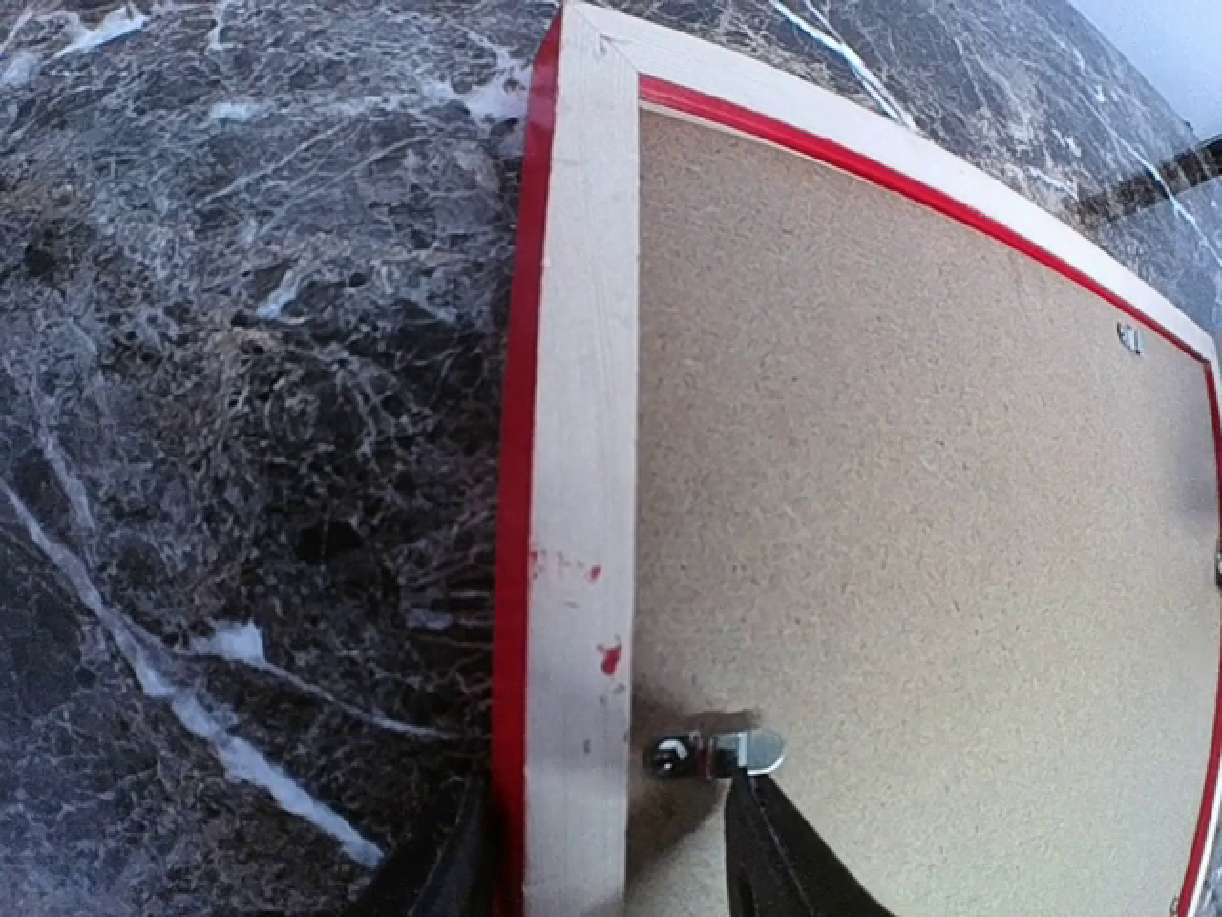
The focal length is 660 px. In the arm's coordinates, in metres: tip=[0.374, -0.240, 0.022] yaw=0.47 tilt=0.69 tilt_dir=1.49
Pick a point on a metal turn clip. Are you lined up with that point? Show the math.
Metal turn clip: at (716, 751)
Going straight down, the gripper lands at: (610, 808)
Gap right in the picture: about 0.017 m
Gap up in the picture: about 0.008 m
Picture right, in the arm's axes = (cos(yaw), sin(yaw)) = (cos(0.47), sin(0.47)) = (0.892, 0.453)
Picture up, in the arm's axes = (-sin(yaw), cos(yaw)) = (-0.453, 0.892)
Move = gap right * picture right + gap up * picture up = 0.017 * (0.892, 0.453) + 0.008 * (-0.453, 0.892) = (0.012, 0.015) m
Goal = tip + move = (0.374, -0.240) + (0.012, 0.015) = (0.386, -0.225) m
Distance to move = sqrt(0.012^2 + 0.015^2) = 0.019 m
Lined up (within 0.02 m)? 0.019 < 0.02, so yes
